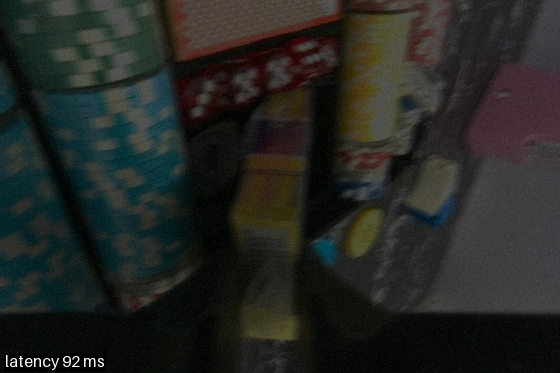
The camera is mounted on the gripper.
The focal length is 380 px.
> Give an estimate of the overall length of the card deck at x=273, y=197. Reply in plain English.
The estimated length of the card deck at x=273, y=197 is 10.2 centimetres.
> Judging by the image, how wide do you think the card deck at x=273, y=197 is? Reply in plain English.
Measured across, the card deck at x=273, y=197 comes to 2.1 centimetres.
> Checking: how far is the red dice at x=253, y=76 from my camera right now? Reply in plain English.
The camera sees the red dice at x=253, y=76 at a depth of 15.7 centimetres.
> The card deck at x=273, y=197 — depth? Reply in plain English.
The camera's distance to the card deck at x=273, y=197 comes out to 11.8 centimetres.
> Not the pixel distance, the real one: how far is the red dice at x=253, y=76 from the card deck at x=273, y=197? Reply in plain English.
Taking depth into account, the red dice at x=253, y=76 and the card deck at x=273, y=197 are 6.4 centimetres apart.
